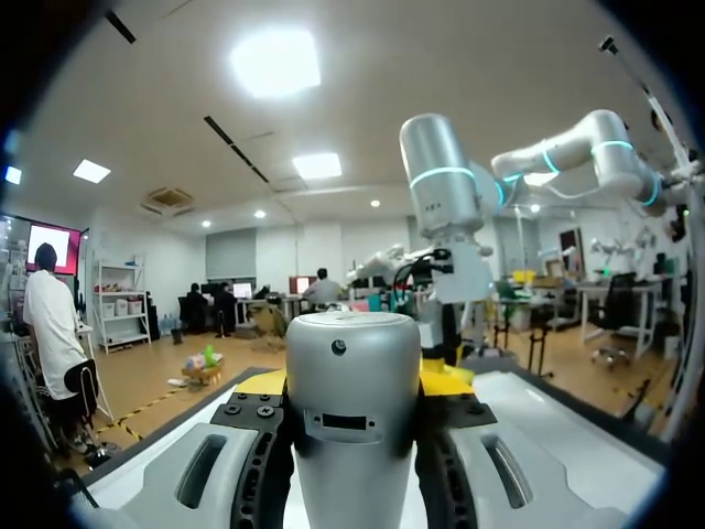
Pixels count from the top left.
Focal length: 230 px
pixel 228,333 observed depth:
4.269m
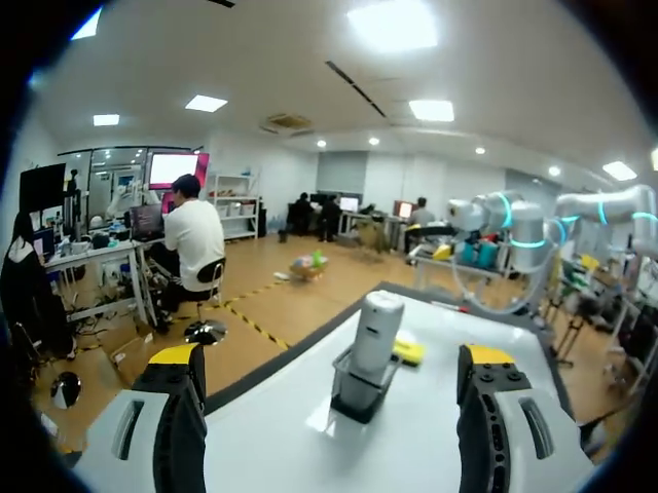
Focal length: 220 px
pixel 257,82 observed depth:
2.078m
